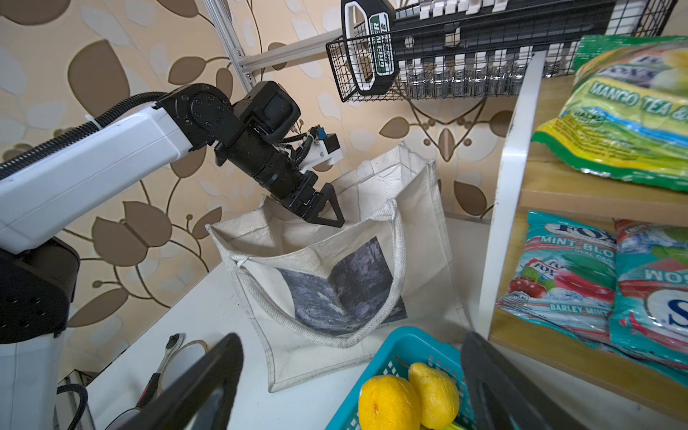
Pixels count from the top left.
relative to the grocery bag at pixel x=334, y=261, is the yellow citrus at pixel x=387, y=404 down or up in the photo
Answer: Down
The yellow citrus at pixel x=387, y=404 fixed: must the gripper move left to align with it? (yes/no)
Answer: No
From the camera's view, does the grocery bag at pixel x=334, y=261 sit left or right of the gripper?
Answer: Left
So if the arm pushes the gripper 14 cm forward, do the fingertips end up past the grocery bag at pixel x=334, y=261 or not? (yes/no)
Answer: No
